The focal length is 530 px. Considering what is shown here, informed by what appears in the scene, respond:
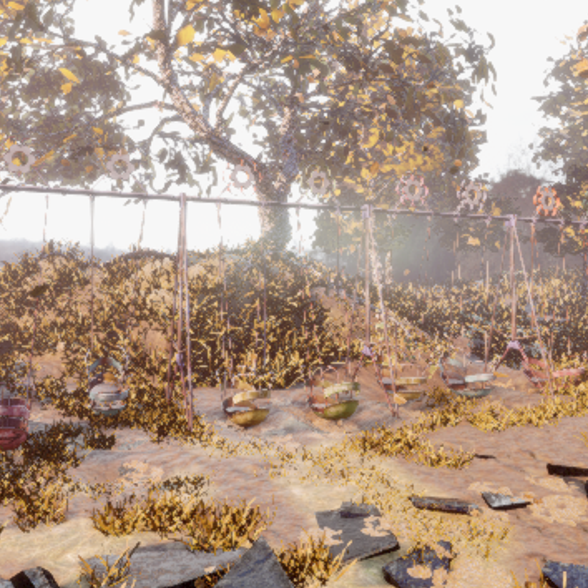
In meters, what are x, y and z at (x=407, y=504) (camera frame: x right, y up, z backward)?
(1.92, -3.61, -10.10)

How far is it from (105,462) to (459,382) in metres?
12.8

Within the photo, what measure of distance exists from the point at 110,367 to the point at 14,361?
13.6ft

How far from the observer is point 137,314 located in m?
21.1

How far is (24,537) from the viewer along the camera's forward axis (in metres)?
8.19

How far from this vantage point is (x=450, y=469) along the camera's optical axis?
39.1ft

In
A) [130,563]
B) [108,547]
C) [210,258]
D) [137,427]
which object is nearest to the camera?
[130,563]

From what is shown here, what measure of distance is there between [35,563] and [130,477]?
4.11m

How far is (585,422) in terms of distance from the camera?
16066mm

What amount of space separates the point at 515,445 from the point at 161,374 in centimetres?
1110

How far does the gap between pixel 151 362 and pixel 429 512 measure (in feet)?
39.4

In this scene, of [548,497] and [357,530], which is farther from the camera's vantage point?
[548,497]

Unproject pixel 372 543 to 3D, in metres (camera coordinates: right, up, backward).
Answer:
(1.09, -3.60, -8.45)

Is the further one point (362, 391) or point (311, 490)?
point (362, 391)

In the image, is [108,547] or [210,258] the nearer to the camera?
[108,547]

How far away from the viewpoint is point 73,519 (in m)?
8.84

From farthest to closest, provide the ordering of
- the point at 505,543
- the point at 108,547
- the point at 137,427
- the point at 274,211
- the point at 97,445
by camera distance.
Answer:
1. the point at 274,211
2. the point at 137,427
3. the point at 97,445
4. the point at 505,543
5. the point at 108,547

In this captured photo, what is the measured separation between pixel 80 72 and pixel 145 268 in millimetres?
26852

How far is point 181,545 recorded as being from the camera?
27.0 feet

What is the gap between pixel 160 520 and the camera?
8.50 meters

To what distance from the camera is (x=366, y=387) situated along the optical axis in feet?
70.2

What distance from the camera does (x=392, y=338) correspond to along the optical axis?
24.6m

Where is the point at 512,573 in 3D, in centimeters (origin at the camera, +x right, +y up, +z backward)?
(264, -339, -734)
